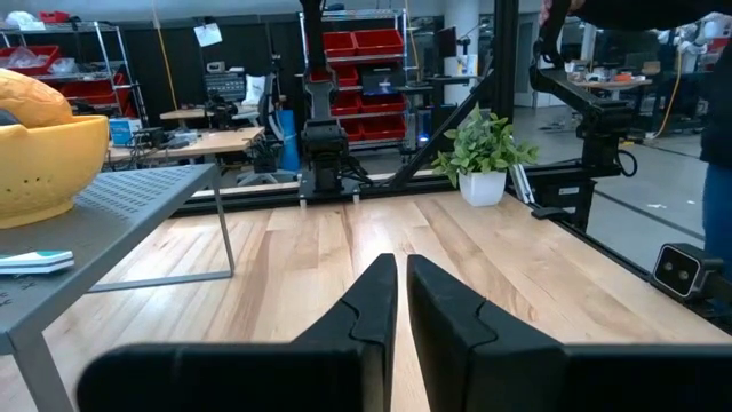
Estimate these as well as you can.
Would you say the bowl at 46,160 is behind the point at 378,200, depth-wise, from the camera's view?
no
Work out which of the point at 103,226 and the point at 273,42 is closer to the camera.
the point at 103,226
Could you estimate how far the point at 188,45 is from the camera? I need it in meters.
4.44m
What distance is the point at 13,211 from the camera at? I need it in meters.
0.27m
